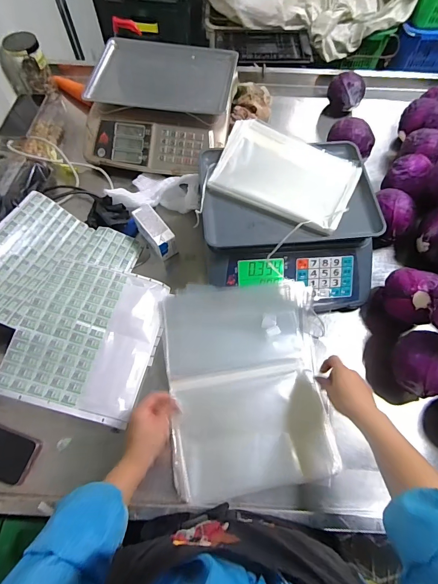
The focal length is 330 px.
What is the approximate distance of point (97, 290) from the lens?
0.641 m

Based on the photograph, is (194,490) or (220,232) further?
(220,232)

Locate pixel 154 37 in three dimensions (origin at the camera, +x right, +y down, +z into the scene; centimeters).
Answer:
(-28.6, -113.2, 148.7)

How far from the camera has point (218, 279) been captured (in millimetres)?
645

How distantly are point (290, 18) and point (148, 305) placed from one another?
1392 millimetres

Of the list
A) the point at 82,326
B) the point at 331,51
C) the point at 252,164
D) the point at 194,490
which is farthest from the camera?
the point at 331,51

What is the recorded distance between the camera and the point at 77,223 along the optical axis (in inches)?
29.05

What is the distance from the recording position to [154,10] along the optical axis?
4.585ft

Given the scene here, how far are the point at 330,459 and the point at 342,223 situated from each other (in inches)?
16.64

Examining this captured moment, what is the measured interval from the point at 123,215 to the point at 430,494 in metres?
0.728

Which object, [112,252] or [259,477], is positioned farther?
[112,252]

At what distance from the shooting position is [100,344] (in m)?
0.608

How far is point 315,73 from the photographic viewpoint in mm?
955

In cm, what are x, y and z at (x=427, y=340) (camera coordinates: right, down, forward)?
(33.1, 7.6, 53.1)

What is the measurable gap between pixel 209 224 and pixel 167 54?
54.7cm

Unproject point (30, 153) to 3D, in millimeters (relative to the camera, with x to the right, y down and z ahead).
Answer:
(-467, -343, 828)

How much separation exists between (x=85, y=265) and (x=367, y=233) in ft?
1.799

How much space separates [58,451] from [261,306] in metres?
0.437

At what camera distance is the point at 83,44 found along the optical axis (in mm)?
1374

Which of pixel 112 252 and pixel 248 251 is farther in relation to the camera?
pixel 112 252

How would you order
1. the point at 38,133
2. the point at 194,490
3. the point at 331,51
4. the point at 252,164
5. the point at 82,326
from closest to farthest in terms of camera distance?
1. the point at 194,490
2. the point at 82,326
3. the point at 252,164
4. the point at 38,133
5. the point at 331,51

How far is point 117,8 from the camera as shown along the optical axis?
1400 millimetres

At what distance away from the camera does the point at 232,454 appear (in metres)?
0.568
